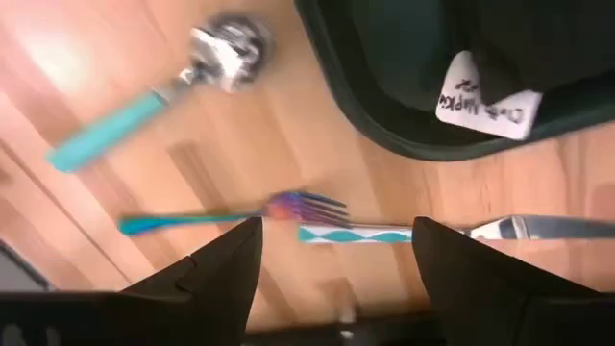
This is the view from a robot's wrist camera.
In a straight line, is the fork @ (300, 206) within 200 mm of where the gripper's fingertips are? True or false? true
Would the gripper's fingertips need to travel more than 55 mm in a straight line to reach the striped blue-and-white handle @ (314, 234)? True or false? true
